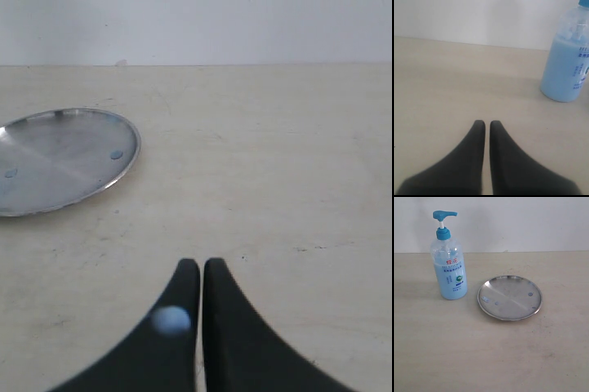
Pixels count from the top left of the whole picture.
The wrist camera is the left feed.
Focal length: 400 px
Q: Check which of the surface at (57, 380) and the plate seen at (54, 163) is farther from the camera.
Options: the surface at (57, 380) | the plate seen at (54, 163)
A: the plate seen at (54, 163)
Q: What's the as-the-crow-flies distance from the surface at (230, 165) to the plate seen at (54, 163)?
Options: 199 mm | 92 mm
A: 199 mm
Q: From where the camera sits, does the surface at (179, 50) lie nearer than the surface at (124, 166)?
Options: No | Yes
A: No
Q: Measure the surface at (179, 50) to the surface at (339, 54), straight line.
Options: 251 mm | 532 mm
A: 251 mm
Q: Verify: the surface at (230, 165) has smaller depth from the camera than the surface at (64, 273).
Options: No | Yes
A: No
